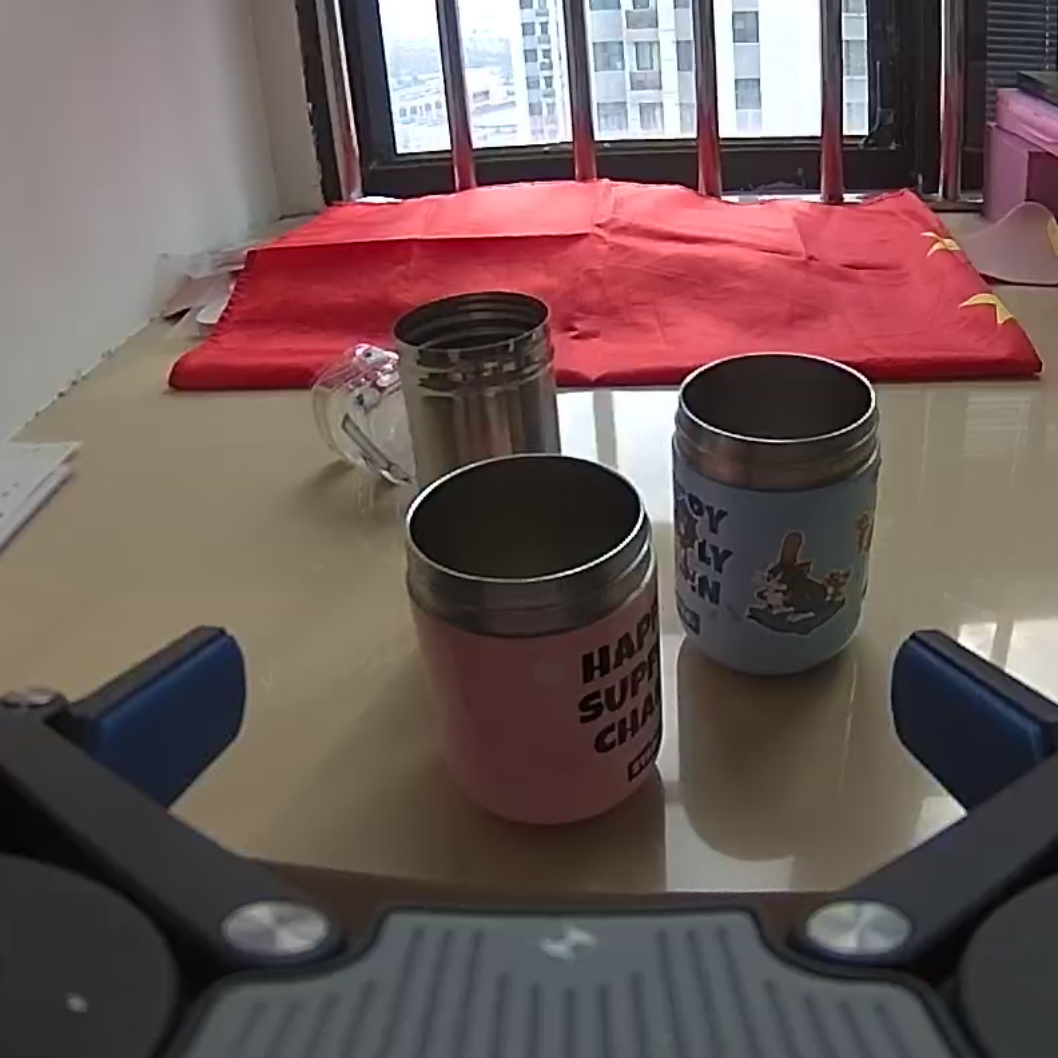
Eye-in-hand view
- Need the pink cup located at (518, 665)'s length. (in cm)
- About 13.2 centimetres.
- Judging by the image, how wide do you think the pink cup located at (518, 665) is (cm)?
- About 7.6 centimetres.
